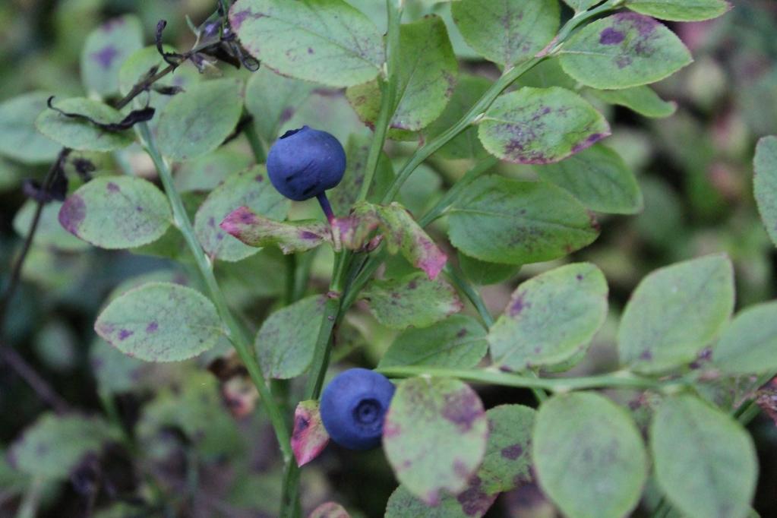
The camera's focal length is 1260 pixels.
The green stem at (217,295) lies at roughly 134 mm from the camera.
The estimated depth of the green leaf at (518,222) from the camera is 131 mm.
The vector from the ripe blueberry at (306,165) to the green leaf at (518,222) has a length of 25 mm.
The 3D distance between point (321,72) and the green stem at (217,295) comes to 30 mm.
Point (544,304) lies at roughly 110 mm from the camera.
Judging by eye, the ripe blueberry at (306,165) is 119 mm from the camera.
From the viewpoint of this photo, point (131,38) is 175 mm away.
